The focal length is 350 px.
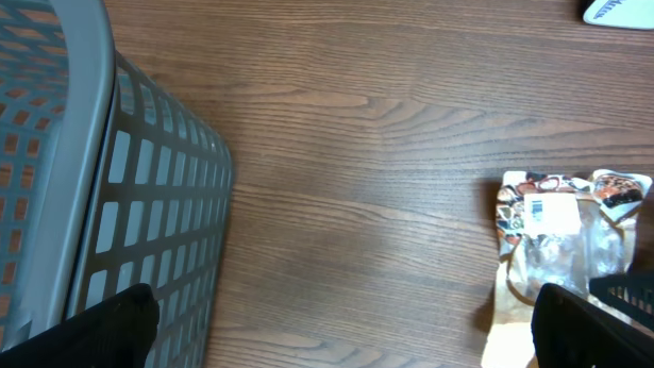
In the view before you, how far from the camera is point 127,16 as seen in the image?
1.457ft

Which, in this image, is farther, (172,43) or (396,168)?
(172,43)

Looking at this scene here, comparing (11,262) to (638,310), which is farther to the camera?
(11,262)

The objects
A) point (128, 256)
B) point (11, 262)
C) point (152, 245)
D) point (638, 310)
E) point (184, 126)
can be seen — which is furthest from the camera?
point (11, 262)

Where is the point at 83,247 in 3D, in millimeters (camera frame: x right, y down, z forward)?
(-105, 27, 148)

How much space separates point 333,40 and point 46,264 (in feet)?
1.188

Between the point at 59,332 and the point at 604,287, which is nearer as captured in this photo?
the point at 59,332

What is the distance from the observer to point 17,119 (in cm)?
37.1

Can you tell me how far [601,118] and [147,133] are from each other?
441mm

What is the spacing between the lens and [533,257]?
350 mm

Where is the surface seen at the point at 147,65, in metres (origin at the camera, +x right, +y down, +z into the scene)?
(-0.229, -0.151, 0.437)

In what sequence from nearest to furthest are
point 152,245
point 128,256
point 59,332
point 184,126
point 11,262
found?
point 59,332 < point 128,256 < point 152,245 < point 184,126 < point 11,262

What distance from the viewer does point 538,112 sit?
38.0 centimetres

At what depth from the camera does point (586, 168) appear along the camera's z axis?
0.371 metres

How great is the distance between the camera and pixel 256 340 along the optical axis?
0.403 meters

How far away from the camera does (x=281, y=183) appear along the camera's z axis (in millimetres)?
409

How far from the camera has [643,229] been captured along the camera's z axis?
0.362 meters

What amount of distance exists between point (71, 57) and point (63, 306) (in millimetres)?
101

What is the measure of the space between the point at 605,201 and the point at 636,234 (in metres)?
0.065

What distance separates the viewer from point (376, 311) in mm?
389

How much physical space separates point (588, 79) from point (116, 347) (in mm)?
475

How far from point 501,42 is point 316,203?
0.919ft

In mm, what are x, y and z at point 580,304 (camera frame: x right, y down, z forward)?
(50, 24, 67)
